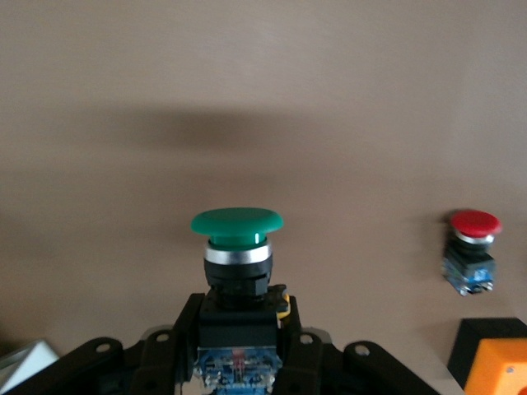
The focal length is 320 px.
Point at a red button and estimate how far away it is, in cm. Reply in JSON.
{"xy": [473, 247], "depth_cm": 29.2}
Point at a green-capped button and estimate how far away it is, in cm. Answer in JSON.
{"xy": [236, 223], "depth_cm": 14.0}
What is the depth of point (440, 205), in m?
0.309
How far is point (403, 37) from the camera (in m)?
0.255
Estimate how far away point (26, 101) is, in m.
0.250
